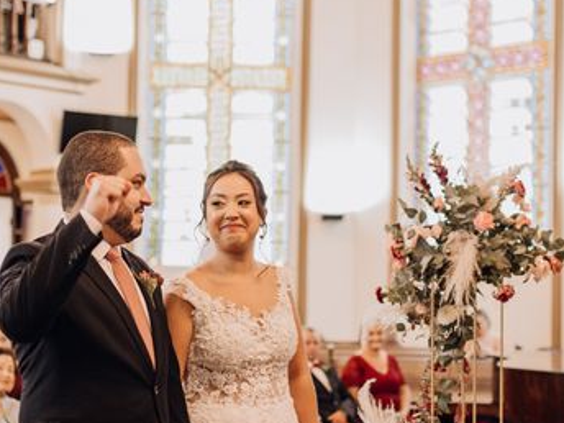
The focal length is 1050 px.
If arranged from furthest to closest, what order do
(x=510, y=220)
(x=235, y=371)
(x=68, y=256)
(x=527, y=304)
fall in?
1. (x=527, y=304)
2. (x=510, y=220)
3. (x=235, y=371)
4. (x=68, y=256)

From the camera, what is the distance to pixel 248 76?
477 inches

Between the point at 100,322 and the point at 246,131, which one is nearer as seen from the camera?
the point at 100,322

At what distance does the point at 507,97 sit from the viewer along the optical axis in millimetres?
11218

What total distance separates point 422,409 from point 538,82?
7.52m

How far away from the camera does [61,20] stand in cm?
1145

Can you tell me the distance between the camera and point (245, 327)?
312 cm

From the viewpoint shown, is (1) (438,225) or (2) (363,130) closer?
(1) (438,225)

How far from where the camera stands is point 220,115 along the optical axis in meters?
12.2

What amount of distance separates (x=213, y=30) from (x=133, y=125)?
175cm

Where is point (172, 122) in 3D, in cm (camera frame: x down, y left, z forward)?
(-103, 126, 1212)

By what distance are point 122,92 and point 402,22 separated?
3220 millimetres

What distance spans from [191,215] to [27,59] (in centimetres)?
251

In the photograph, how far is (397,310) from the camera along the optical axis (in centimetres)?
402

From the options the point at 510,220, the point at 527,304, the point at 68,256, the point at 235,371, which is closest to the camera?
the point at 68,256

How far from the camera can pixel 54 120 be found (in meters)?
11.3

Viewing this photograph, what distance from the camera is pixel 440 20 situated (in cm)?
1176

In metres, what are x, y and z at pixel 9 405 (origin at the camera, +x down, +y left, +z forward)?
(1.00, 1.40, 5.32)

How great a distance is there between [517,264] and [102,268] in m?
1.84

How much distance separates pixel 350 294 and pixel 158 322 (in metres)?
9.00

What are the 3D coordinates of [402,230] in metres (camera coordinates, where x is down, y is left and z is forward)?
(0.07, -0.45, 3.99)

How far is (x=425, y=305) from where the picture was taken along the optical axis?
3.95 meters

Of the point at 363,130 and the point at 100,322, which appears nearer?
the point at 100,322
